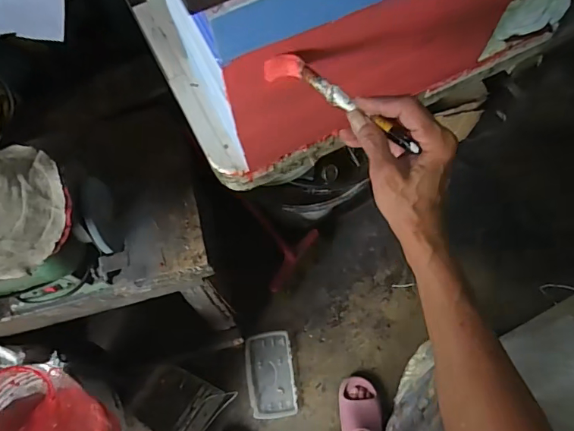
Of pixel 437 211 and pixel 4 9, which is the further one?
pixel 4 9

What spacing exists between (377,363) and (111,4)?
1170mm

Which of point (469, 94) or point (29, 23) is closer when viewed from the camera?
point (29, 23)

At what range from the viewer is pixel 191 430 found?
130.1 cm

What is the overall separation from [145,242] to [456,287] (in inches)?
22.09

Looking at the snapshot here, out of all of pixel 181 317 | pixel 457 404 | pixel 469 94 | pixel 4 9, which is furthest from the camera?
pixel 181 317

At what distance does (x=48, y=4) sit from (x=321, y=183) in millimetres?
640

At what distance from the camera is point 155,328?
1.337m

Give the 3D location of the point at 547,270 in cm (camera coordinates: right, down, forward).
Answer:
(85.7, 18.1, 143.0)

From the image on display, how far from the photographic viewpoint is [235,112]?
464mm

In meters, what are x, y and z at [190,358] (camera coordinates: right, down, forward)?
(-0.295, 0.439, 1.354)

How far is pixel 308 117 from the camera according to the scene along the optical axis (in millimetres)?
561

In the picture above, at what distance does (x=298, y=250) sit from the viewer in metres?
1.391

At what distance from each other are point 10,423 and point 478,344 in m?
0.406

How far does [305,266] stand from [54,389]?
1163 mm

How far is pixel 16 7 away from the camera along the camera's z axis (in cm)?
63.4

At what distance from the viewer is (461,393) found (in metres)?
0.358

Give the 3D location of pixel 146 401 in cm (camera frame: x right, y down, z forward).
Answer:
(-41.4, 55.1, 130.1)

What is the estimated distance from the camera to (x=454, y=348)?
1.214 feet

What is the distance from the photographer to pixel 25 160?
0.605m

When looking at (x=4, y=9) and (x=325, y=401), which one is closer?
(x=4, y=9)

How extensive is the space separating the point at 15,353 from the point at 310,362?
2.662 ft

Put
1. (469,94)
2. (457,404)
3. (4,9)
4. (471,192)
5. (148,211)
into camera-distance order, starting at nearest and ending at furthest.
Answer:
1. (457,404)
2. (4,9)
3. (148,211)
4. (469,94)
5. (471,192)
